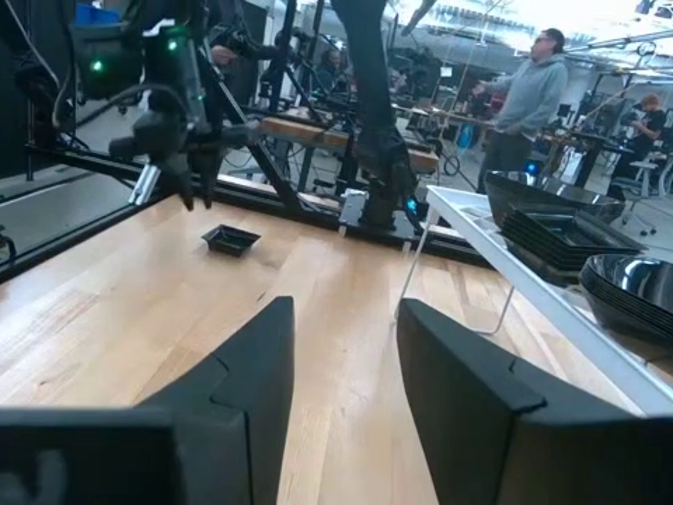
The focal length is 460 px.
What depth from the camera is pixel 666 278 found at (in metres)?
0.258

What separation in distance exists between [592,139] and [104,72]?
4.261m

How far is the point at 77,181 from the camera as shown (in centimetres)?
73.1

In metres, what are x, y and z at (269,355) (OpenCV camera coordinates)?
(-0.011, 0.017, 0.074)

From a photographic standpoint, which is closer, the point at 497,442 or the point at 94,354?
the point at 497,442

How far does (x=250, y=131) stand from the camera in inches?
20.70

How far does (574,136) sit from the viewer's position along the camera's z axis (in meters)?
3.905

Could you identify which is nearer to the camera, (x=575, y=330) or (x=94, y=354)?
(x=575, y=330)

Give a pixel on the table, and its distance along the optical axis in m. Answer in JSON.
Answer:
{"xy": [330, 326], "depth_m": 0.478}

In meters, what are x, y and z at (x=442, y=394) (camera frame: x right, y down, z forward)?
(0.018, 0.025, 0.081)

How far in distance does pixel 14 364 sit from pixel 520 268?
35.9cm

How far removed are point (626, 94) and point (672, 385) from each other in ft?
15.135

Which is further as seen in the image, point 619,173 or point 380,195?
point 619,173

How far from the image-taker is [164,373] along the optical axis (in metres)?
0.349

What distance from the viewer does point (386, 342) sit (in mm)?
476

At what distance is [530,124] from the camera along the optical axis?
3145 millimetres

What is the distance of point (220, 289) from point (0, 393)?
0.774 feet

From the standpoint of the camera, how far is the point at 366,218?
77.5cm
